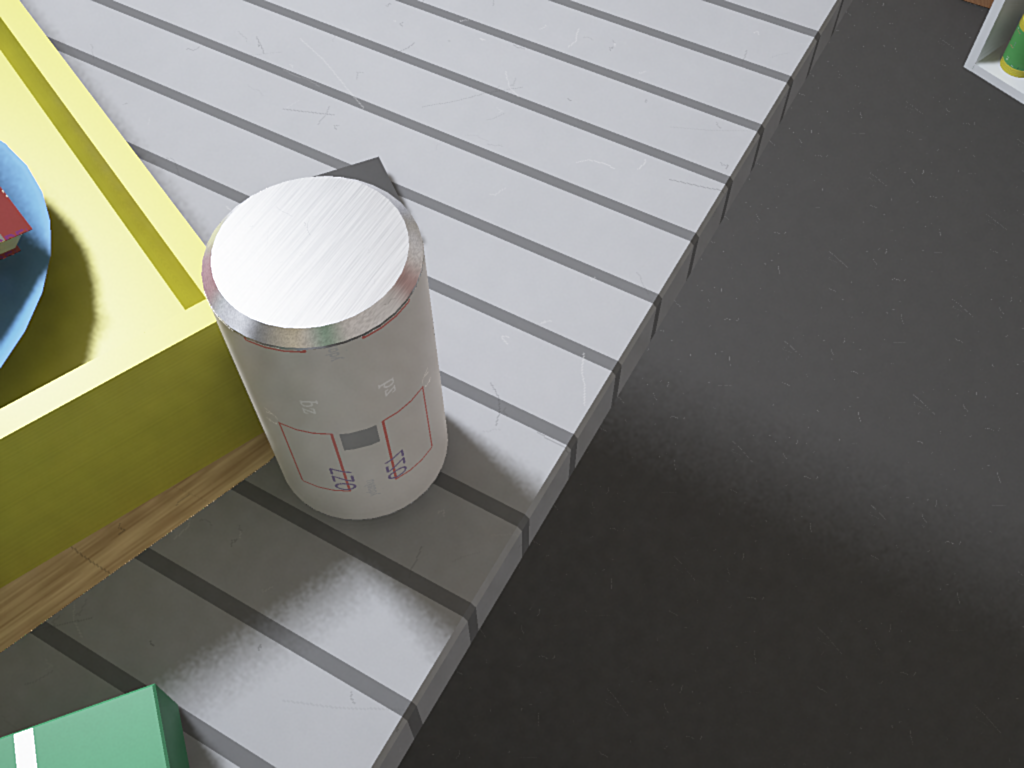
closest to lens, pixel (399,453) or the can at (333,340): the can at (333,340)
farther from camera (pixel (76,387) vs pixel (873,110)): pixel (873,110)
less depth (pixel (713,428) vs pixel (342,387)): pixel (342,387)
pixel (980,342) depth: 149 cm
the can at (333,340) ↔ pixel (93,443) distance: 12 cm
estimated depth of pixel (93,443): 34 cm
